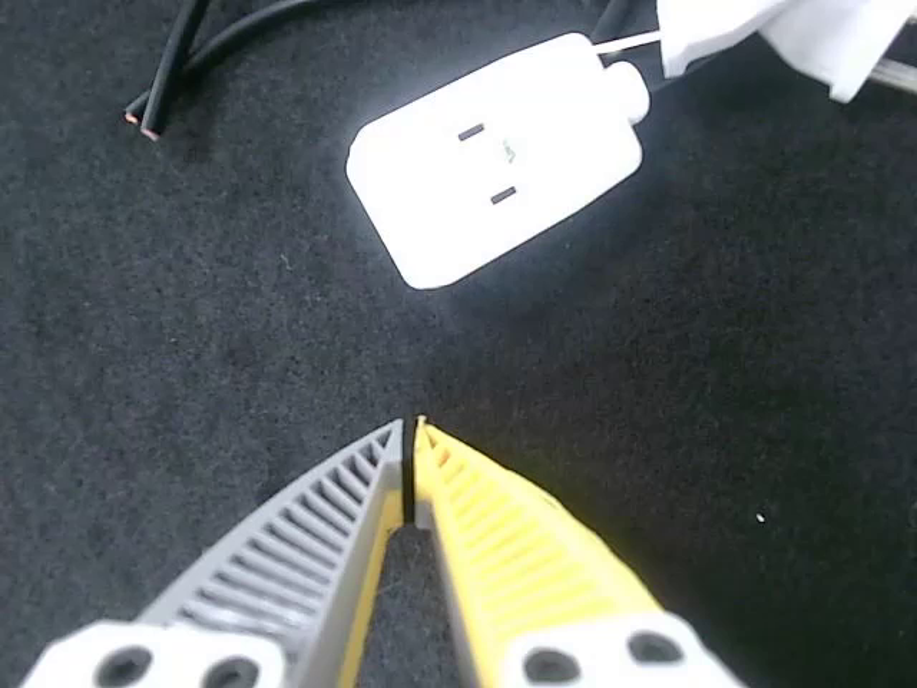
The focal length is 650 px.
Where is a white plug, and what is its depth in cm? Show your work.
Position in the image: (469, 171)
Endpoints: (374, 223), (640, 75)
Size in the image = √((640 − 374)² + (223 − 75)²) = 304 px
Actual size ≈ 5.6 cm
Distance from the camera = focal length × actual size ÷ size in the image = 650 × 5.6 ÷ 304 = 12.0 cm
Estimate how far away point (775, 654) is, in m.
0.126
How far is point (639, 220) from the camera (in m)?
0.135
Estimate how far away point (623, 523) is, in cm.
13.0
